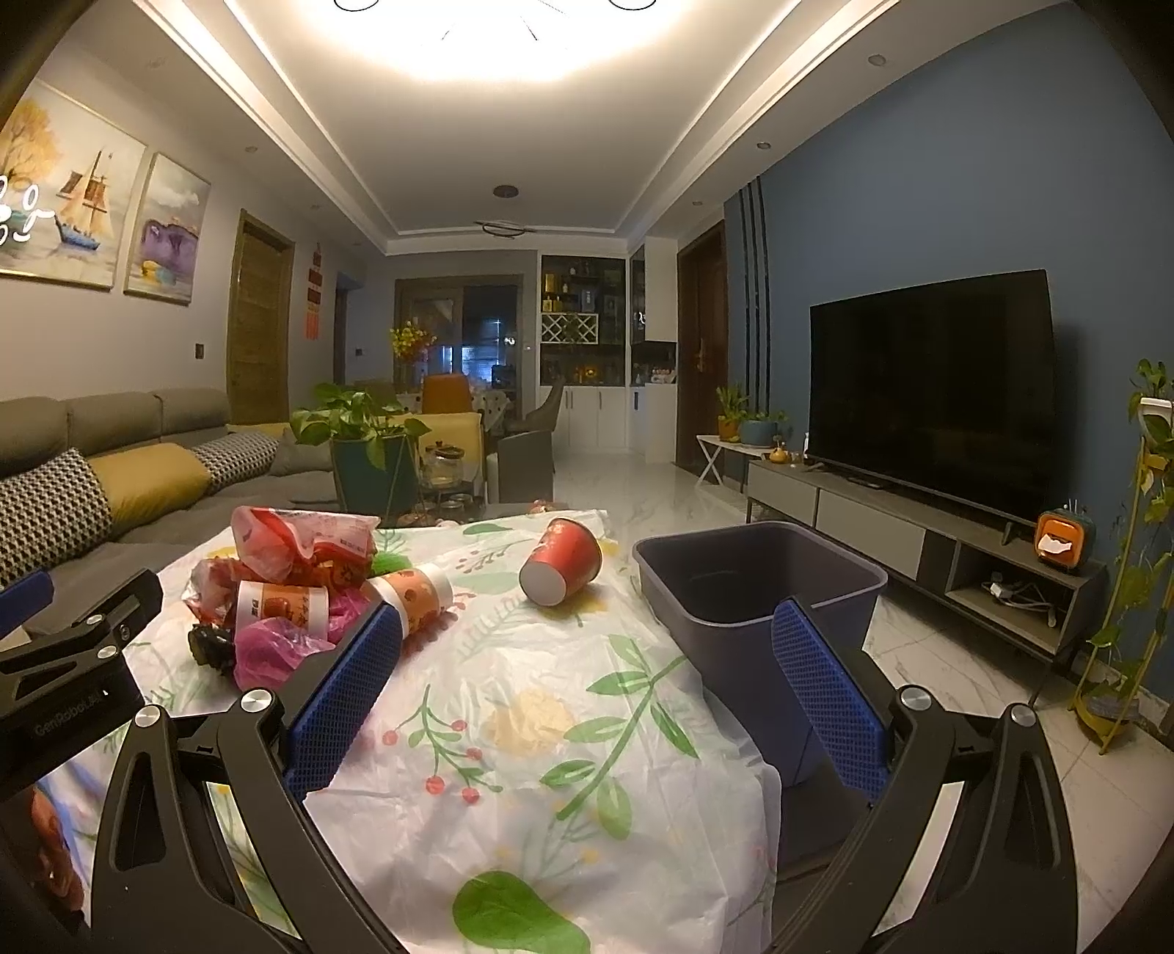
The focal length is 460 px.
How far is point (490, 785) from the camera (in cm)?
24.5
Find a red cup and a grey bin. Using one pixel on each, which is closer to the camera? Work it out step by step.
Red cup: at (569, 558), depth ≈ 45.1 cm
Grey bin: at (715, 588), depth ≈ 56.1 cm
Comparison: 45.1 < 56.1
Closer: red cup
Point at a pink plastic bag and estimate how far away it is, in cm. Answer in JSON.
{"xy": [271, 647], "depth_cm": 25.9}
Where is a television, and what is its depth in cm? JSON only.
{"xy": [931, 382], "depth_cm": 133.7}
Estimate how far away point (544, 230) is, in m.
4.59
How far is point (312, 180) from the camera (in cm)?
235.5
